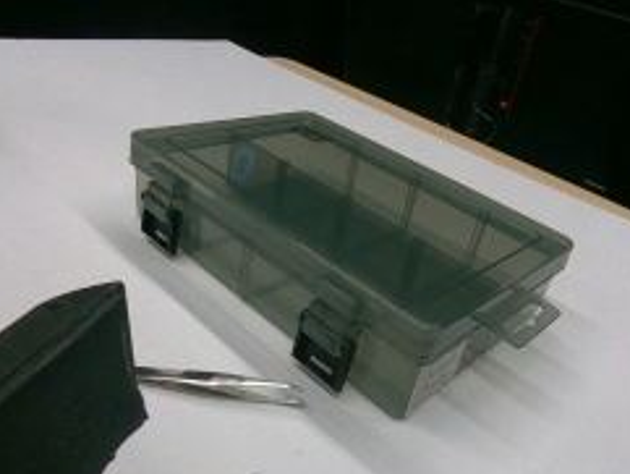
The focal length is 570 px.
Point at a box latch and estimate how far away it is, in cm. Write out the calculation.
Position in the image: (325, 349)
Opposite edges: (318, 377), (336, 287)
Size in pixels = sqrt((336 - 318)^2 + (377 - 287)^2) = 92 px
Actual size ≈ 3.8 cm
Depth = focal length * actual size / size in pixels = 570 * 3.8 / 92 = 23.5 cm
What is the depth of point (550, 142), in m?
1.934
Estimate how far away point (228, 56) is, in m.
0.637
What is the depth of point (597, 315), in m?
0.321
